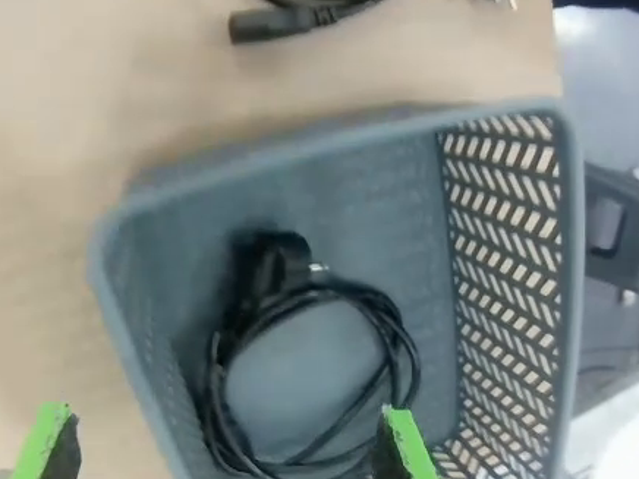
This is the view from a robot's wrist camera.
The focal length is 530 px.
Checking: how far is pixel (31, 175) from my camera right now? Round it.
Answer:
27cm
What depth would a depth sensor at the camera report for pixel (157, 148)? Round it.
Answer:
29cm
Judging from the image, how far is pixel (204, 298) from pixel (157, 148)? Round it.
Answer:
10cm
Let me know the depth of pixel (204, 298). Round it.
Answer:
32cm
